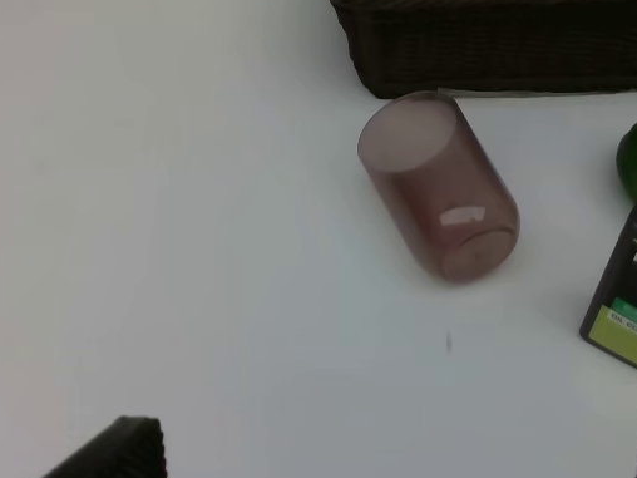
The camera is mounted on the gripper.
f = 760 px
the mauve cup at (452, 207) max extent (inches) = 4.4
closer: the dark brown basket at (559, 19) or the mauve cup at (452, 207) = mauve cup
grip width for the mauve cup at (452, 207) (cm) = 6.3
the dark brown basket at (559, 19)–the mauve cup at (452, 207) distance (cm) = 15.6
